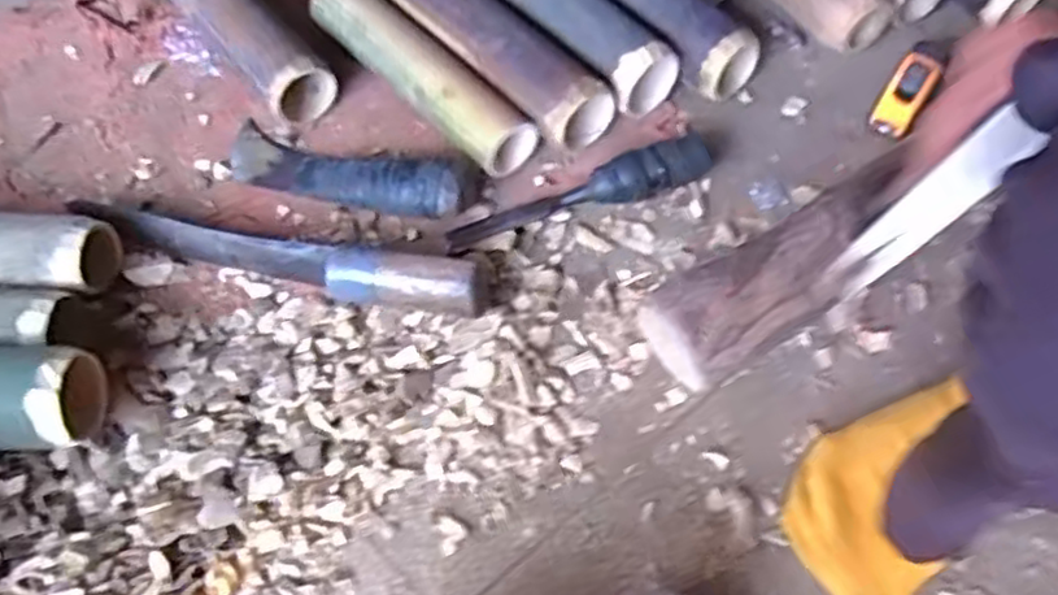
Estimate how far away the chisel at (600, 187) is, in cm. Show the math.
Edges: (448, 244), (714, 148)
Actual size: about 20.7 cm
Size in pixels = sqrt((714 - 448)^2 + (244 - 148)^2) = 283 px
Focal length: about 840 px
Depth = focal length * actual size / size in pixels = 840 * 20.7 / 283 = 61.4 cm
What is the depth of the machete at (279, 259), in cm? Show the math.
Edges: (67, 208), (491, 275)
Actual size: about 30.3 cm
Size in pixels = sqrt((491 - 67)^2 + (275 - 208)^2) = 429 px
Depth = focal length * actual size / size in pixels = 840 * 30.3 / 429 = 59.3 cm
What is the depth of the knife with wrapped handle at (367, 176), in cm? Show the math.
Edges: (230, 152), (477, 196)
Actual size: about 19.2 cm
Size in pixels = sqrt((477 - 230)^2 + (196 - 152)^2) = 251 px
Depth = focal length * actual size / size in pixels = 840 * 19.2 / 251 = 64.3 cm
